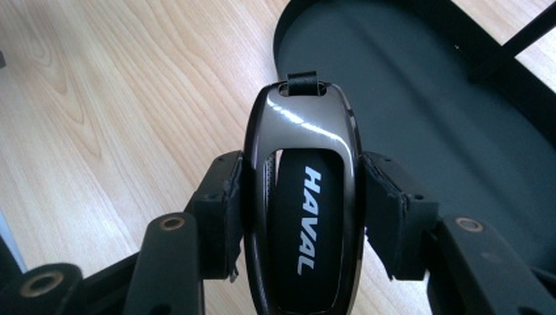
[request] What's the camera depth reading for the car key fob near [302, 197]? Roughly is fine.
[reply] 84 millimeters, roughly.
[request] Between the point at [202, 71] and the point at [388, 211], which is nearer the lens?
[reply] Looks like the point at [388, 211].
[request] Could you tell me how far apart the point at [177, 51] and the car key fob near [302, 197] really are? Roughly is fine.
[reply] Straight line: 245 millimeters.
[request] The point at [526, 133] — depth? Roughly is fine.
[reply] It's about 231 millimeters away.
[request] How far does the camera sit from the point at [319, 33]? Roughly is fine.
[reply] It's 267 millimeters away.
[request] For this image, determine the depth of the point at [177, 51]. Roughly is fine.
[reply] 275 millimeters.
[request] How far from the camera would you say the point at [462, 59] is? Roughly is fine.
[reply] 249 millimeters, roughly.
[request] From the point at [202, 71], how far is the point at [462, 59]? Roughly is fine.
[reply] Straight line: 234 millimeters.
